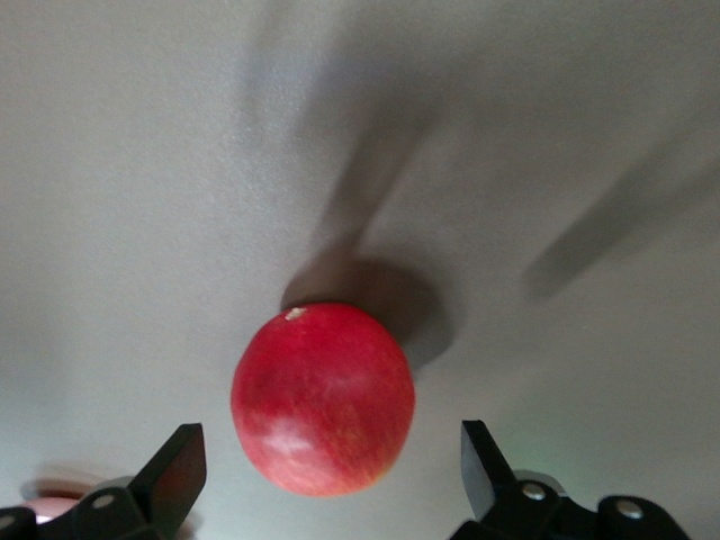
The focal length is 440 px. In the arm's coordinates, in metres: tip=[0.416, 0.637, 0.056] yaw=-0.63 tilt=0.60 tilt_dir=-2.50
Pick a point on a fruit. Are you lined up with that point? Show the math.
Fruit: pixel (323, 399)
Where the gripper would land if lowered straight down: (334, 430)
Gap right in the picture ~ -0.001 m
Gap up in the picture ~ 0.022 m
Picture right, in the arm's axes = (cos(yaw), sin(yaw)) = (cos(-0.63), sin(-0.63)) = (0.808, -0.589)
Picture up, in the arm's axes = (-sin(yaw), cos(yaw)) = (0.589, 0.808)
Move = gap right * picture right + gap up * picture up = -0.001 * (0.808, -0.589) + 0.022 * (0.589, 0.808) = (0.012, 0.018) m
Target = tip + move = (0.416, 0.637) + (0.012, 0.018) = (0.428, 0.655) m
Distance to move = sqrt(0.012**2 + 0.018**2) = 0.022 m
Lined up (within 0.02 m)? 0.022 >= 0.02, so no
